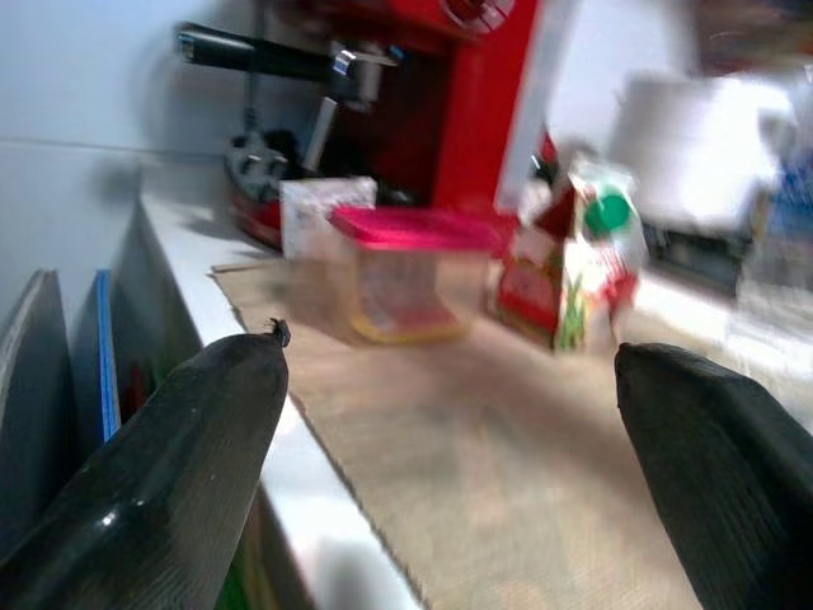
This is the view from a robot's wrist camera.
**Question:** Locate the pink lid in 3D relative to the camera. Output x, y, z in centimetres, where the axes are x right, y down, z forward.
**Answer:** (-1.3, -4.0, 26.3)

